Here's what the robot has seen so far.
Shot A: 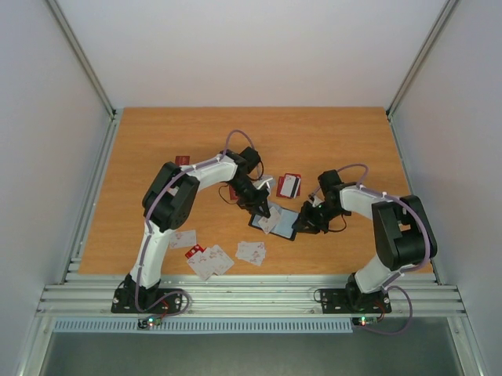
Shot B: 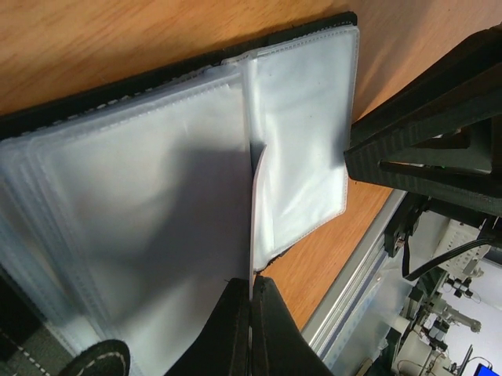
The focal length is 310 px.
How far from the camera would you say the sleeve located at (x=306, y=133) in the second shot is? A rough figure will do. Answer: 127 millimeters
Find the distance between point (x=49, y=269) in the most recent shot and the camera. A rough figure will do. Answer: 72 millimeters
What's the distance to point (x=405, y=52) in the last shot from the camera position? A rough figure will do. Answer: 197 millimeters
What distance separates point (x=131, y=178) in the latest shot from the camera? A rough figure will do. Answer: 78 millimeters
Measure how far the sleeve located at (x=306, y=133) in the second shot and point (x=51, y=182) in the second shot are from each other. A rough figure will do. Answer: 93 millimeters
